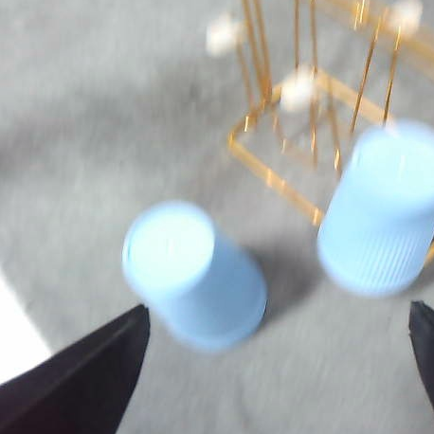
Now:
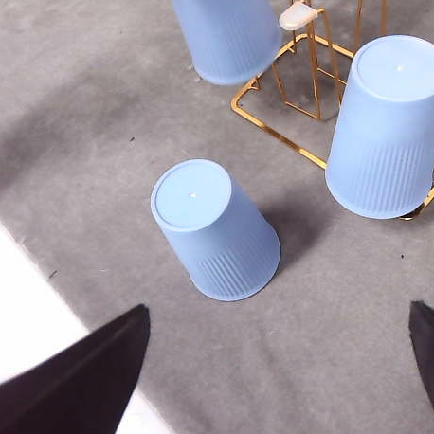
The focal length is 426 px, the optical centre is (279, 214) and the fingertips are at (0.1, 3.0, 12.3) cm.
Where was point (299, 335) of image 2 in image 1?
[278, 397]
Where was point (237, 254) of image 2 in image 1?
[218, 306]
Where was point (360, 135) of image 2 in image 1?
[356, 222]
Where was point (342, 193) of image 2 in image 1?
[335, 259]
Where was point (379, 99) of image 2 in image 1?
[377, 198]
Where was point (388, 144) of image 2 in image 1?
[385, 233]
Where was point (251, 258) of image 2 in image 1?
[234, 309]
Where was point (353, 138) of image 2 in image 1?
[349, 222]
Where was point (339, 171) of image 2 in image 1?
[332, 240]
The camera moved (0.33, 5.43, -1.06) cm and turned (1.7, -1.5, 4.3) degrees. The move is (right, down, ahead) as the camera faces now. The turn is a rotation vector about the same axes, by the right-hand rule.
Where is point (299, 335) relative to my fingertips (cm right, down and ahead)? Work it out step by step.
Match in image 1: (278, 397)
Lens distortion: small
Without the rotation = (278, 397) rotated by (-1.7, 1.5, -4.3) degrees = (304, 411)
Disparity in y = 411 - 335 = 76 px
Pixels from centre = 411 - 214 = 197 px
Depth = (focal length * move down - pixels from centre * move ahead) / disparity = (426 * 5.43 - 197 * (-1.06)) / 76 = (2313.18 - (-208.82)) / 76 = 2522 / 76 = 33.2 cm
Right of the camera = (x - centre x) * depth / focal length = (299 - 279) * 33.2 / 426 = 1.6 cm
Down from the camera = (y - centre y) * depth / focal length = (335 - 214) * 33.2 / 426 = 9.4 cm
Offset = (right, down, depth) - fingertips = (1.6, 9.4, 33.2) - (0.1, 3.0, 12.3) = (1.5, 6.4, 20.9) cm
Is that point where the fingertips would close? no
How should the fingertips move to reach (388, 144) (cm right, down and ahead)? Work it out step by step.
Match in image 1: (385, 233)
Lens distortion: small
Without the rotation = (385, 233) rotated by (-1.7, 1.5, -4.3) degrees = (399, 237)
Disparity in y = 237 - 144 = 93 px
Pixels from centre = 237 - 214 = 23 px
Depth = (focal length * move down - pixels from centre * move ahead) / disparity = (426 * 5.43 - 23 * (-1.06)) / 93 = (2313.18 - (-24.38)) / 93 = 2337.56 / 93 = 25.1 cm
Right of the camera = (x - centre x) * depth / focal length = (388 - 279) * 25.1 / 426 = 6.4 cm
Down from the camera = (y - centre y) * depth / focal length = (144 - 214) * 25.1 / 426 = -4.1 cm
Offset = (right, down, depth) - fingertips = (6.4, -4.1, 25.1) - (0.1, 3.0, 12.3) = (6.3, -7.1, 12.8) cm
Is that point where the fingertips would close? no
